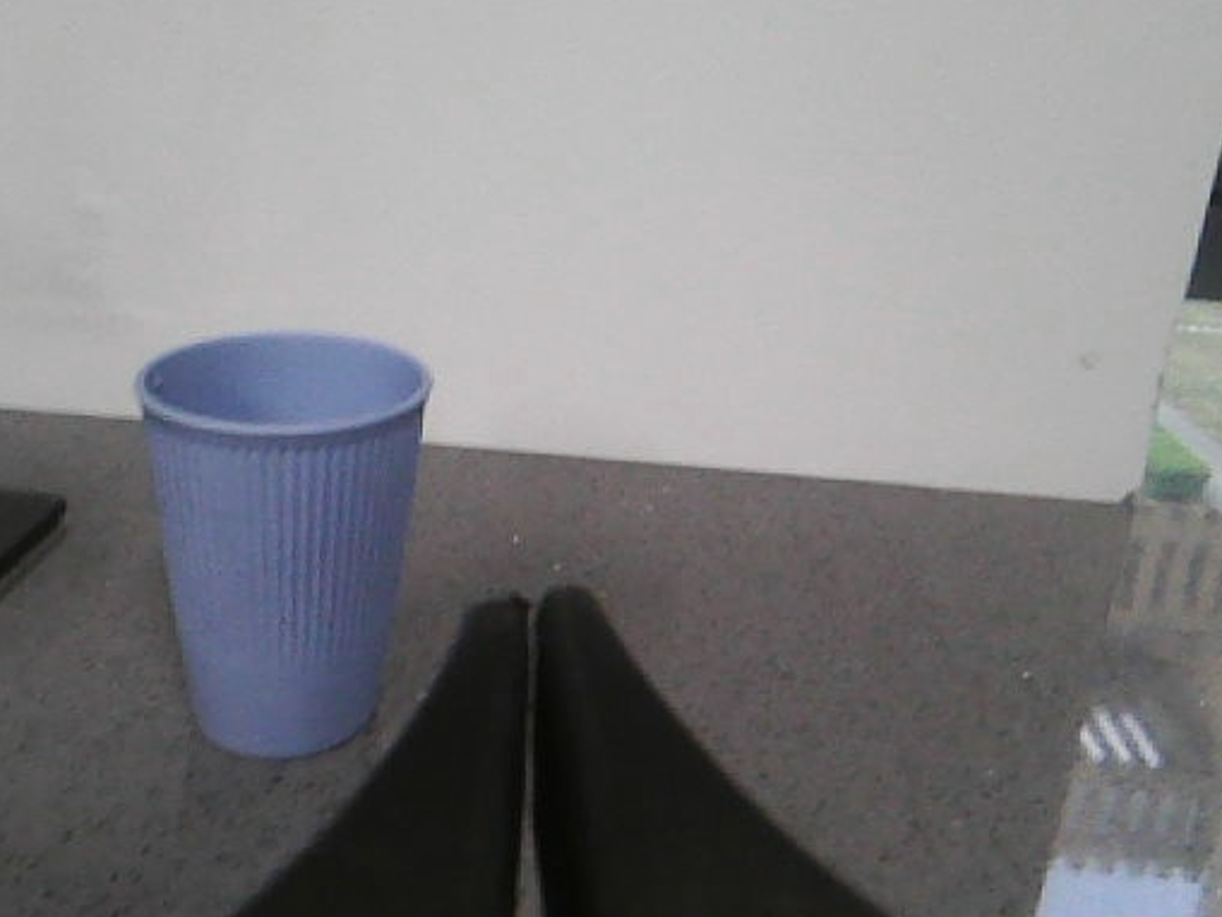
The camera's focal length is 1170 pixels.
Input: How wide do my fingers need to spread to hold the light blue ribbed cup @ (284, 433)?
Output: About 66 mm
